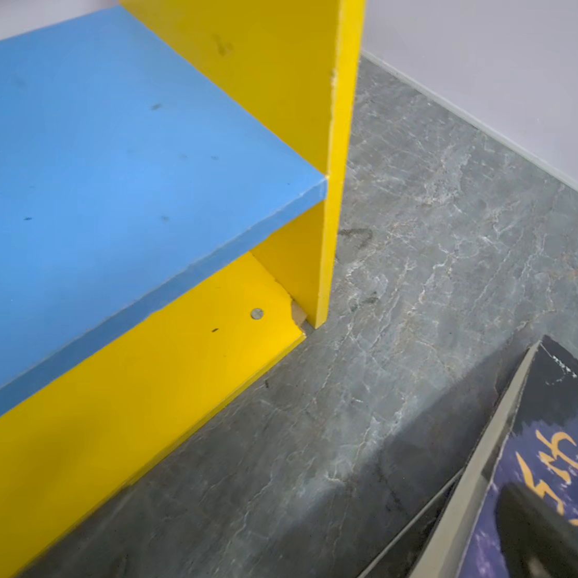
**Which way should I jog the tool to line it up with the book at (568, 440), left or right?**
right

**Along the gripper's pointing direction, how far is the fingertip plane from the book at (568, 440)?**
9.1 cm

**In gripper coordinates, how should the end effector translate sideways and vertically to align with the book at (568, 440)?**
right by 15.3 cm, then down by 7.4 cm

